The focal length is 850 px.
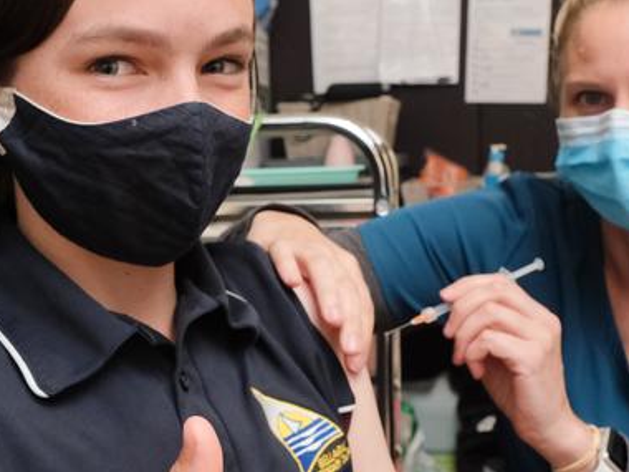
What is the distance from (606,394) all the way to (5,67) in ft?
3.16

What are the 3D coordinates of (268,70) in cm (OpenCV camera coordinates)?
(-16, -58, 297)

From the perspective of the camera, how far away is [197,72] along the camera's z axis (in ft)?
2.47

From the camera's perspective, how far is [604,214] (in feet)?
4.28

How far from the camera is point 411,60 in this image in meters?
2.87

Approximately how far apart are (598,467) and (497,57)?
2.00 m

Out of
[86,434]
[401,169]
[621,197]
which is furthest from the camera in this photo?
[401,169]

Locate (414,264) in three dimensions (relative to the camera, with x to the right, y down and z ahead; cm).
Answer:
(16, 5, 137)

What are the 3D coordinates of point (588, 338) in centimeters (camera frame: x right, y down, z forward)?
(42, 16, 130)

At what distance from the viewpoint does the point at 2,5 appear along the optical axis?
2.36 ft

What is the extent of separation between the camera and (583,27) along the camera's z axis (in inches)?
50.3

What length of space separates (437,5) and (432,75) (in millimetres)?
234

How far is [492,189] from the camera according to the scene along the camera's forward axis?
1.49 m

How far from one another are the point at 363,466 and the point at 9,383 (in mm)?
434

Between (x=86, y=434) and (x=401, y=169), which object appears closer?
(x=86, y=434)

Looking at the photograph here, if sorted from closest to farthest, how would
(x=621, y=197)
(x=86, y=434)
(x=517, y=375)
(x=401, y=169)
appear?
(x=86, y=434)
(x=517, y=375)
(x=621, y=197)
(x=401, y=169)

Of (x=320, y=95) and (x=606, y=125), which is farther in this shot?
(x=320, y=95)

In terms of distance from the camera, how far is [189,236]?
782 millimetres

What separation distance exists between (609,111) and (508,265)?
30cm

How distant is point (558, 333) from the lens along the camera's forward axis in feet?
3.48

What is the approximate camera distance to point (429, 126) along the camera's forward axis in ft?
9.44

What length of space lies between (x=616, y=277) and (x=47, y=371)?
38.5 inches

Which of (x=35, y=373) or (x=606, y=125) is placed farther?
(x=606, y=125)
